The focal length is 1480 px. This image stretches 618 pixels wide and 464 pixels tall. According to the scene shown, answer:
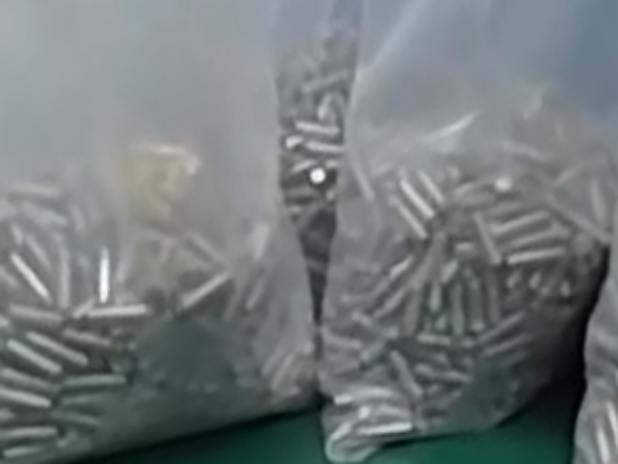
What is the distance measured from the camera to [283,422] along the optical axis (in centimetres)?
54.9

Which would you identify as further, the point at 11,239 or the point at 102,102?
the point at 102,102

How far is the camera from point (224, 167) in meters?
0.539

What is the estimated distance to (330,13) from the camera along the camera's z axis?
24.04 inches

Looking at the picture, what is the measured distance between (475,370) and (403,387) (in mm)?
27

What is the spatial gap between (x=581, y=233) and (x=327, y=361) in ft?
0.381

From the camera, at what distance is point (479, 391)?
539 millimetres

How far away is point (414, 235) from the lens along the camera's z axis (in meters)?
0.525

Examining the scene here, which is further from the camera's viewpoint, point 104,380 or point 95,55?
point 95,55

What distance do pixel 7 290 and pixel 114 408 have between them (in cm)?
5.3

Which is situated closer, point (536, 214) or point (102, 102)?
point (536, 214)

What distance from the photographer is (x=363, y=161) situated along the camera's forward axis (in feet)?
1.791

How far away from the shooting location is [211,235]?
0.511 meters

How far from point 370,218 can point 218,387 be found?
0.083 m

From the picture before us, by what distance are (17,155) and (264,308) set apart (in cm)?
13.2

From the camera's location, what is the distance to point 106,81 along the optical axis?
0.559 m

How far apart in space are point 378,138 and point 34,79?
13.1 cm

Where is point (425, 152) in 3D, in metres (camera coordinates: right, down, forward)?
(0.041, -0.028, 0.522)

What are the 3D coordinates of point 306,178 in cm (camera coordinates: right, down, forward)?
(-0.1, -2.2, 60.7)

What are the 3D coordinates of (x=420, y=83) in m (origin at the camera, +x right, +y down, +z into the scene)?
(0.040, -0.053, 0.528)

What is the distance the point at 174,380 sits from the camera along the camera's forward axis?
0.505 meters
